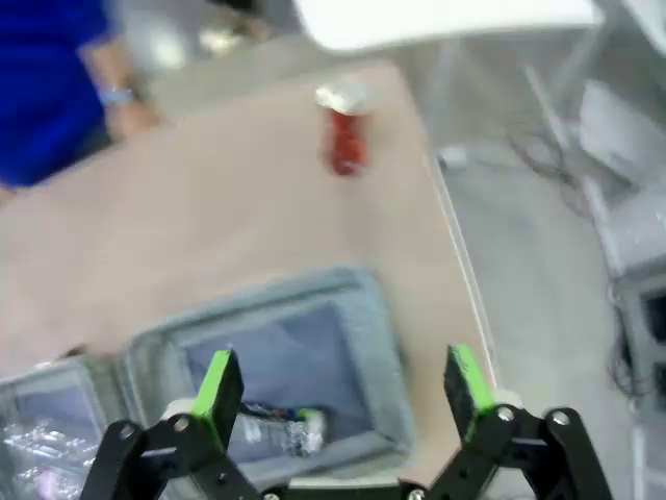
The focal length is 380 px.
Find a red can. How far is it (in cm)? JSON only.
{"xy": [343, 99], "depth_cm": 37.0}
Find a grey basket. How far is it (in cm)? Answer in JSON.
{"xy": [156, 365], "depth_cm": 41.5}
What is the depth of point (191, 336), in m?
0.44
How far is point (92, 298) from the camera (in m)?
0.48
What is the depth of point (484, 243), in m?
1.35
